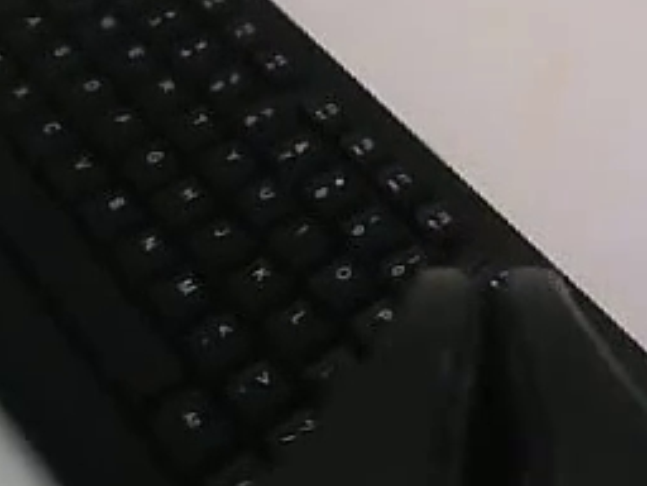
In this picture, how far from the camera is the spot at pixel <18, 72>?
42.0 cm

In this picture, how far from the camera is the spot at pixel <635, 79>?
46.2 cm

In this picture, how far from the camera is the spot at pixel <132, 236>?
37.9 cm

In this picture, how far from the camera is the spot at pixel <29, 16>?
43.6 cm

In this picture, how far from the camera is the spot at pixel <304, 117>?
41.1 cm

